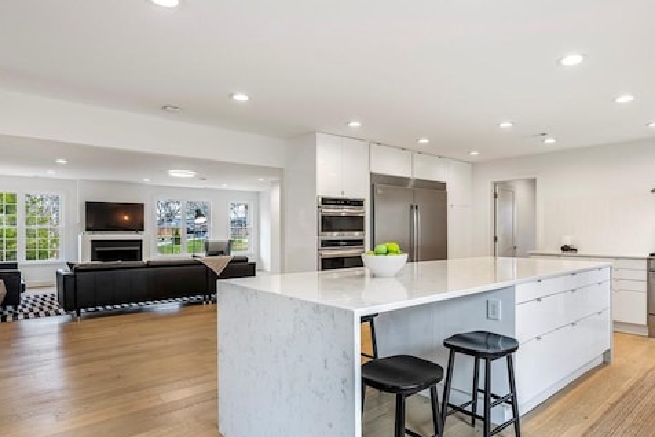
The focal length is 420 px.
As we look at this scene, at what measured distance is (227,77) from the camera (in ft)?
10.6

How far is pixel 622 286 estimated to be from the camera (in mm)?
4635

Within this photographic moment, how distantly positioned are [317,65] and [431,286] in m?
1.71

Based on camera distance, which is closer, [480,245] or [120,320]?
[120,320]

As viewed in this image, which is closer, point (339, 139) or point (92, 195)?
point (339, 139)

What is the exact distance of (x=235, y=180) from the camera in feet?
29.2

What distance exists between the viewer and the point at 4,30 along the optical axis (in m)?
2.59

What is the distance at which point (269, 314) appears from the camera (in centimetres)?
202

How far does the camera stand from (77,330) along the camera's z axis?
505 centimetres

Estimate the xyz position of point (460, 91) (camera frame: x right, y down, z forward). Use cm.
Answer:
(108, -103, 340)

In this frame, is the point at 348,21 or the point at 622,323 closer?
the point at 348,21

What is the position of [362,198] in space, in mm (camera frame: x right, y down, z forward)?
(458, -247, 5346)

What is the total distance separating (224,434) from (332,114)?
2952 millimetres

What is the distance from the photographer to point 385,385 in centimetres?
166

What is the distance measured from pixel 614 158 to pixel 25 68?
6.16m

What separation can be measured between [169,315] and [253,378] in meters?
4.17

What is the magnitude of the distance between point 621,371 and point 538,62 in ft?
8.65

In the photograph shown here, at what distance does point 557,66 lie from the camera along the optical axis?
2.82 meters

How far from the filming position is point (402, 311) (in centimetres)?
295

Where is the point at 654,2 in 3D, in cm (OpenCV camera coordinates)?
(160, -106, 201)

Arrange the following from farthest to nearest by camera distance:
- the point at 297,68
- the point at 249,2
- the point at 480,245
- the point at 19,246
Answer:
the point at 19,246 → the point at 480,245 → the point at 297,68 → the point at 249,2

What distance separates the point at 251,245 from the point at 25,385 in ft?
28.3

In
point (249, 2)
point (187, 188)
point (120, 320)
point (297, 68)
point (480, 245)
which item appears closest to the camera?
point (249, 2)
